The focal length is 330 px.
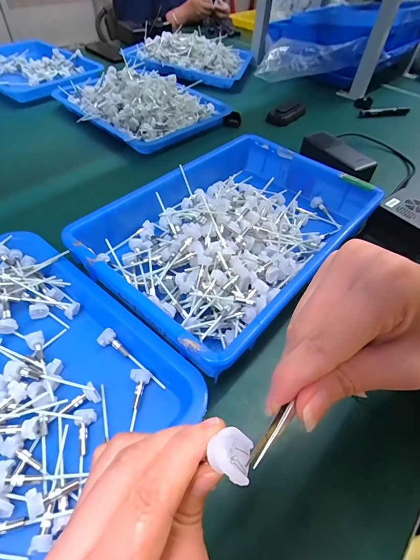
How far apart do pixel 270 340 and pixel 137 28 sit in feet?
3.332

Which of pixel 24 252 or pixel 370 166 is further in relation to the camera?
pixel 370 166

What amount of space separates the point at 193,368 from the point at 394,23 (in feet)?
3.302

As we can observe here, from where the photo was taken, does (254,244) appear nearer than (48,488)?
No

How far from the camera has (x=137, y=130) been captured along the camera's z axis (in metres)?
0.598

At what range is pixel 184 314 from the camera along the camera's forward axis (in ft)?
1.116

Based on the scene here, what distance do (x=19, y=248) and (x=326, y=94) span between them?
2.882 feet

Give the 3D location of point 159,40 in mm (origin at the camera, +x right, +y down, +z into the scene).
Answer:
(-128, -605, 808)

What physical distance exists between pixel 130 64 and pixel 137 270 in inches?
19.79

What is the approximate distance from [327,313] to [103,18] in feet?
5.919

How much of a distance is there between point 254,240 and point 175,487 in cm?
31.8

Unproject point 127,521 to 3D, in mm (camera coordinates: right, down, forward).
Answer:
(-27, 80, 110)

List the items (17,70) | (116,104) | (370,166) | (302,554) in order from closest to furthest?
1. (302,554)
2. (370,166)
3. (116,104)
4. (17,70)

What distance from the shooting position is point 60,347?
33.2 centimetres

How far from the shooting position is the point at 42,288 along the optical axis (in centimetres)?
36.8

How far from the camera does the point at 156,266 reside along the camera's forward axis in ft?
1.296

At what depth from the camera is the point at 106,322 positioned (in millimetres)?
353

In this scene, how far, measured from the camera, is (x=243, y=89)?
82.7 centimetres

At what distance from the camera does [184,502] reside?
131 millimetres

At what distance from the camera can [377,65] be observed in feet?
2.877

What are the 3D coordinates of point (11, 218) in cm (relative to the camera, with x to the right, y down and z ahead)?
(-30.2, -9.3, 48.8)

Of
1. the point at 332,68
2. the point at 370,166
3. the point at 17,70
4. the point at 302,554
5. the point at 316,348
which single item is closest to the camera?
the point at 316,348

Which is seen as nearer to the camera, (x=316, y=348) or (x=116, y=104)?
(x=316, y=348)
